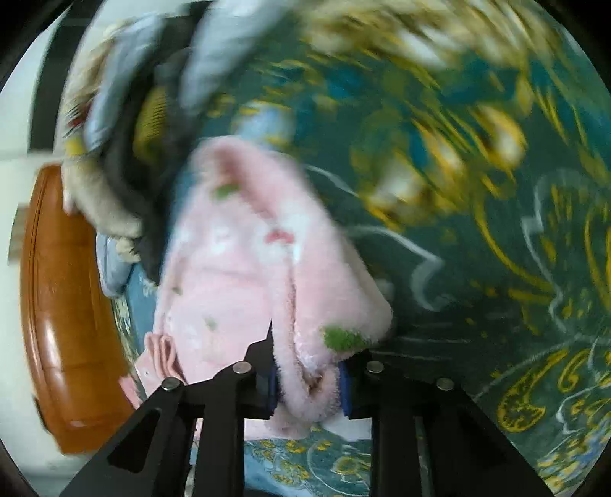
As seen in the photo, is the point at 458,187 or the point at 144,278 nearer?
the point at 458,187

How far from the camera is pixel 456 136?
103 mm

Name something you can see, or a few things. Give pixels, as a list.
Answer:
- glossy brown wooden headboard (57, 305)

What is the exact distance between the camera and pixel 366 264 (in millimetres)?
147

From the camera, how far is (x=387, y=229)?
13.7 cm

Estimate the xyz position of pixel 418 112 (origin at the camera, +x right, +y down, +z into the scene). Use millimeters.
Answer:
(74, -96, 115)

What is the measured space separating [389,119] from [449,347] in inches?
5.90

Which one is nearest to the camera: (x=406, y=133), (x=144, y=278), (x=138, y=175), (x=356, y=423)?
(x=406, y=133)

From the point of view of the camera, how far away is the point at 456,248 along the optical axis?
11.2 centimetres

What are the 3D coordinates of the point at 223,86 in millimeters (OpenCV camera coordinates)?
(-102, -222, 223)

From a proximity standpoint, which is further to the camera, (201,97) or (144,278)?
(144,278)

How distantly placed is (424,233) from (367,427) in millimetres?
153

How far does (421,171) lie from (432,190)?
0.045 ft

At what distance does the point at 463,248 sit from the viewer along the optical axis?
0.109m

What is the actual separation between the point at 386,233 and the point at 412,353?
78mm

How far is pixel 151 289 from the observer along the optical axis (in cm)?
43.2

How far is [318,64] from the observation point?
15.2 centimetres

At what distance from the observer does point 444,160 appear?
110 mm
